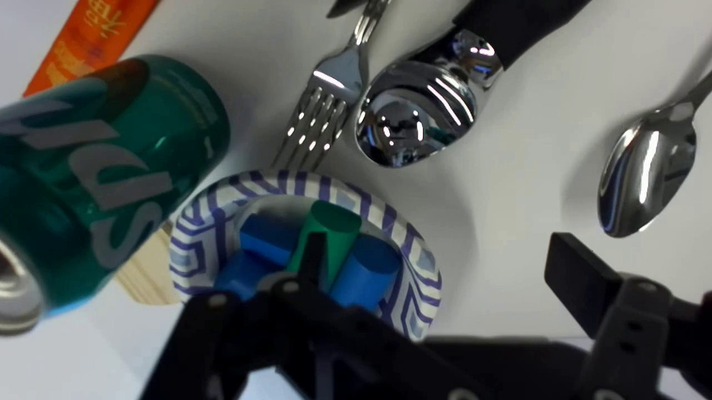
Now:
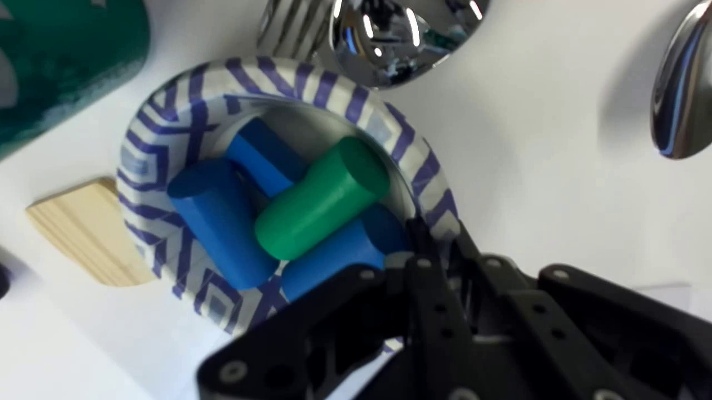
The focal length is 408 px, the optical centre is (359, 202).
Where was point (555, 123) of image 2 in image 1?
[527, 200]
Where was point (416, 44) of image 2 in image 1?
[420, 139]
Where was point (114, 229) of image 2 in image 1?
[156, 255]
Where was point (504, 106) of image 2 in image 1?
[487, 185]
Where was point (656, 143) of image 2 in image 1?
[600, 221]
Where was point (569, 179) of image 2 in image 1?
[537, 243]
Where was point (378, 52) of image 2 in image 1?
[391, 143]
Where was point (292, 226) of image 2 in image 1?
hidden
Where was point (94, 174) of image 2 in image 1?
hidden
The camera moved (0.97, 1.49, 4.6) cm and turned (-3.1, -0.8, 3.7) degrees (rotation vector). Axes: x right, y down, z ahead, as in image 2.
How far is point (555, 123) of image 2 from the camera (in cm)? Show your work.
Match in image 1: (527, 200)
Lens distortion: small
With the camera's turn undone = (527, 200) rotated by (3.1, 0.8, -3.7) degrees = (533, 167)
Disparity in y = 167 - 123 = 44 px
Pixels from centre = 167 - 202 = -35 px
Depth = (focal length * move down - pixels from centre * move ahead) / disparity = (408 * 1.49 - (-35) * 4.6) / 44 = (607.92 - (-161)) / 44 = 768.92 / 44 = 17.5 cm
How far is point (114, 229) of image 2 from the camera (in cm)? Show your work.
Match in image 1: (156, 255)
Lens distortion: small
With the camera's turn undone = (156, 255) rotated by (3.1, 0.8, -3.7) degrees = (167, 245)
Disparity in x = 167 - 114 = 53 px
Pixels from centre = 167 - 359 = -192 px
Depth = (focal length * move right - pixels from centre * move ahead) / disparity = (408 * 0.97 - (-192) * 4.6) / 53 = (395.76 - (-883.2)) / 53 = 1278.96 / 53 = 24.1 cm
